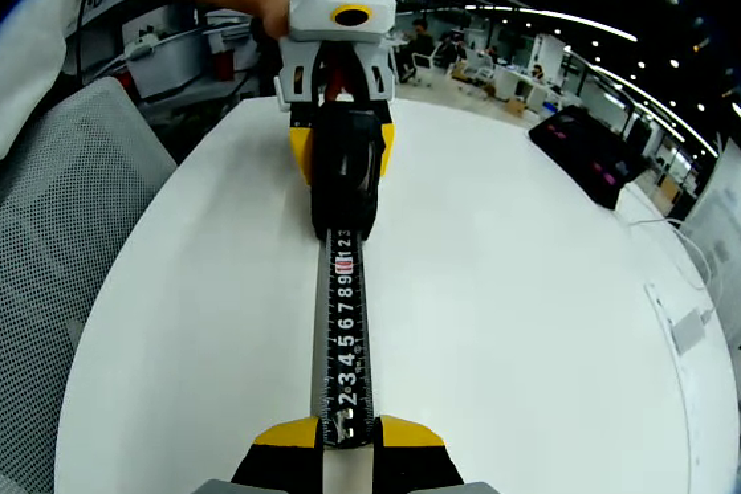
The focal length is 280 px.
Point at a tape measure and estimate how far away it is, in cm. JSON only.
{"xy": [347, 417], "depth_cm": 11.1}
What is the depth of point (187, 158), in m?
0.300
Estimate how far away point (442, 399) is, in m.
0.136
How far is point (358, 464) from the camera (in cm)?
11.0
